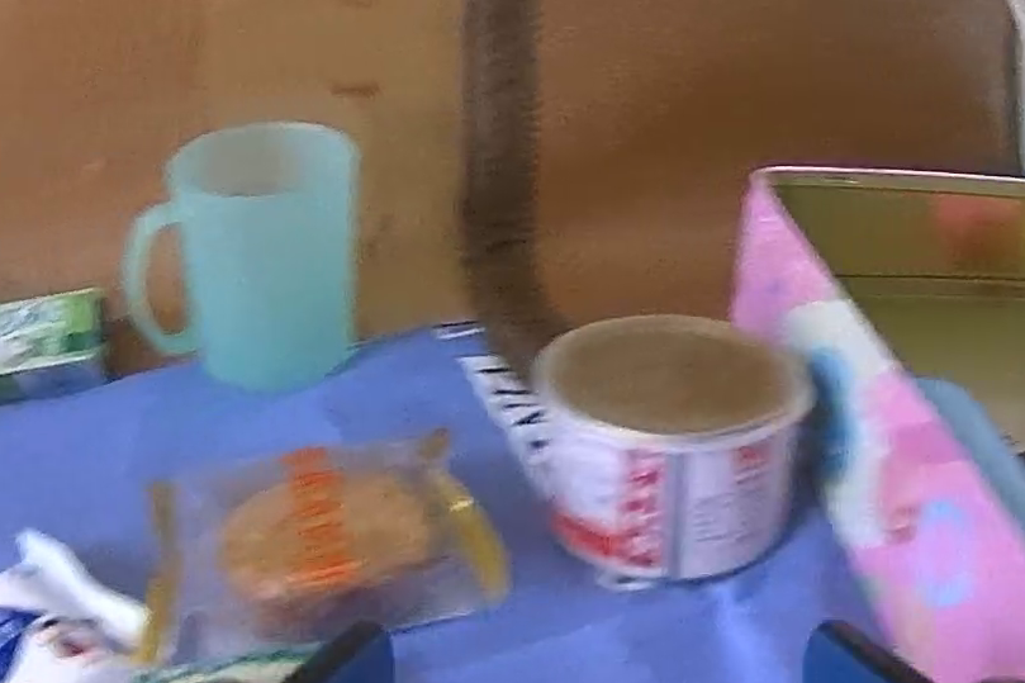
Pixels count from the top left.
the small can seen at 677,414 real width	8 centimeters.
